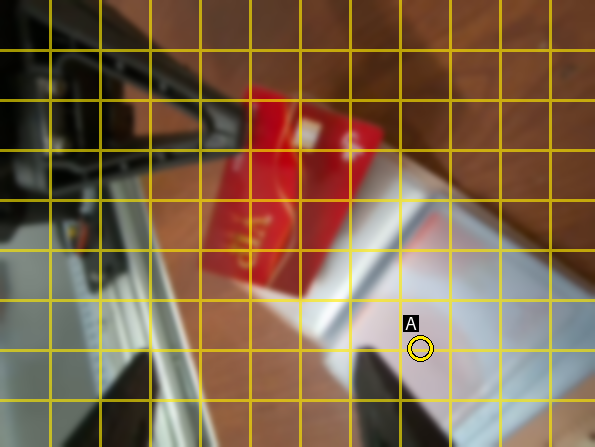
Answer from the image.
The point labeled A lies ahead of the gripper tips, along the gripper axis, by 38 millimetres.
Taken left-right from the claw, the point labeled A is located 75 millimetres right.
